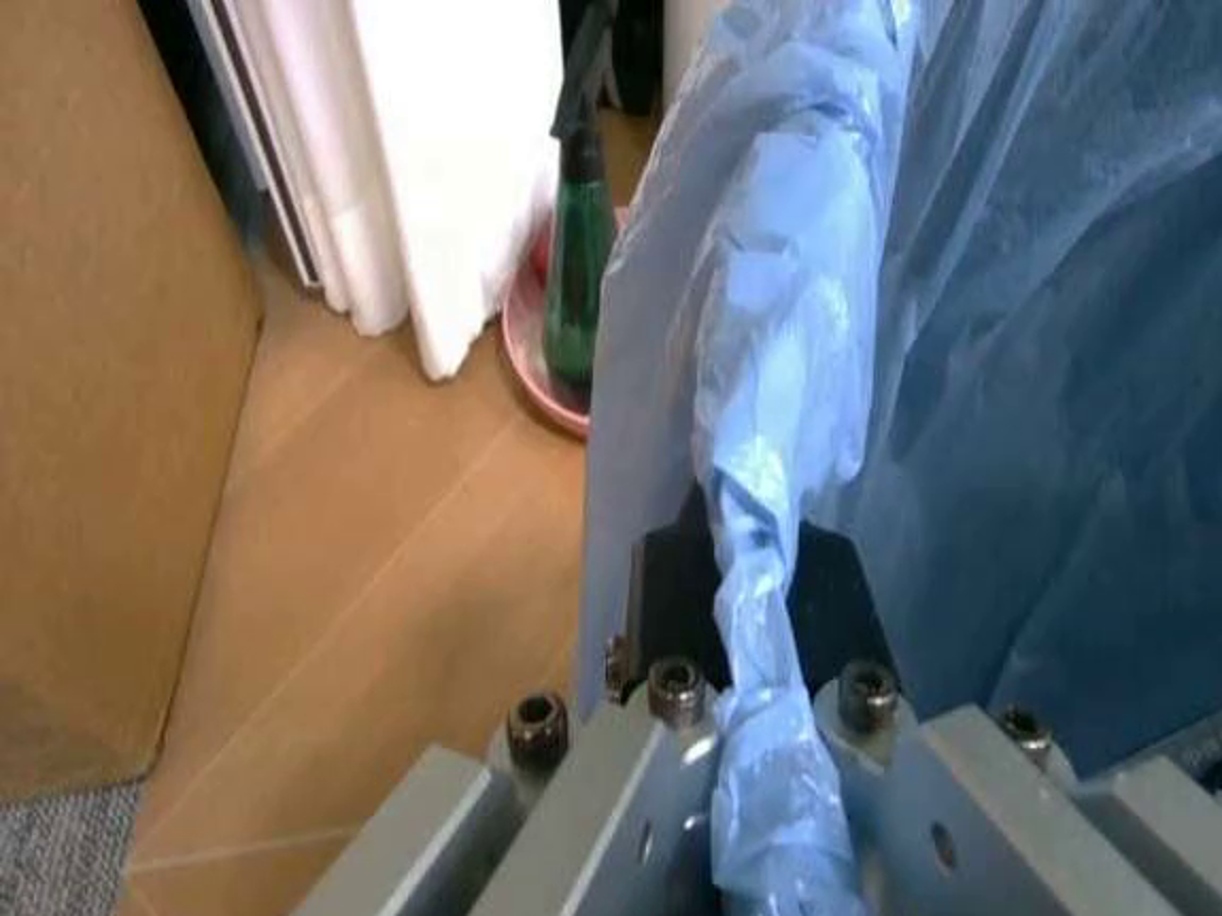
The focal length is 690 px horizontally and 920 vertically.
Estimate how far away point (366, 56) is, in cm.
43.6
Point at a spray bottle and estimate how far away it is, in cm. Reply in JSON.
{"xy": [583, 228], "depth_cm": 48.9}
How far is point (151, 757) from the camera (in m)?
0.44
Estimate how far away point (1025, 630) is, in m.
0.23
